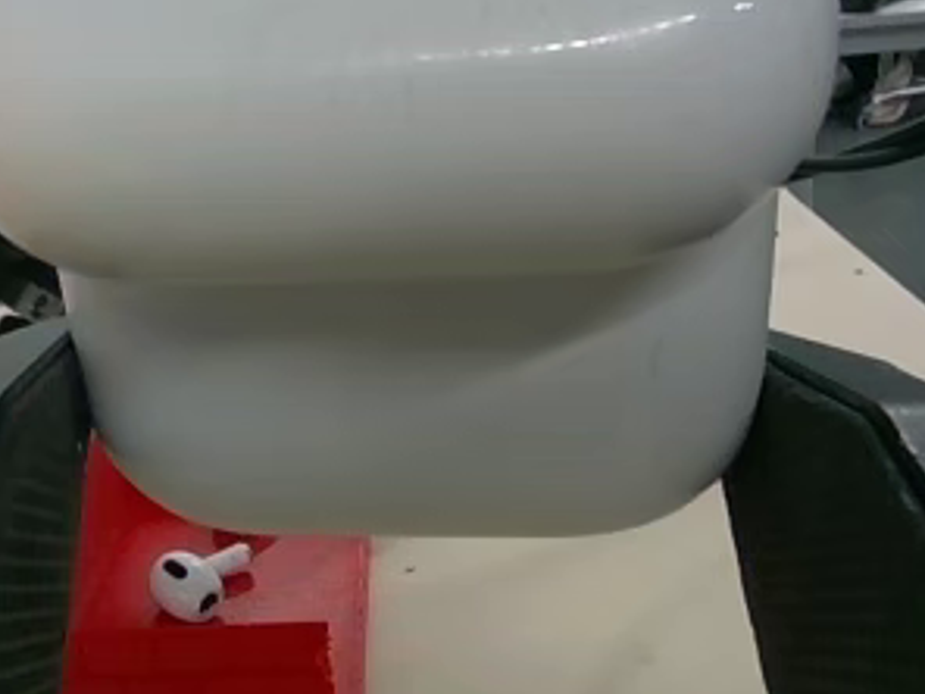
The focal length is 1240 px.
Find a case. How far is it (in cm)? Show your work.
Location: (376, 220)
Edge pixels: (43, 257), (772, 194)
Size in pixels = √((772 - 43)² + (257 - 194)²) = 732 px
Real size ≈ 4.6 cm
Depth = focal length × real size / size in pixels = 1240 × 4.6 / 732 = 7.8 cm
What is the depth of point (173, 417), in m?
0.09
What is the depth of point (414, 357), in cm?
8.4
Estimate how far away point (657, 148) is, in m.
0.07
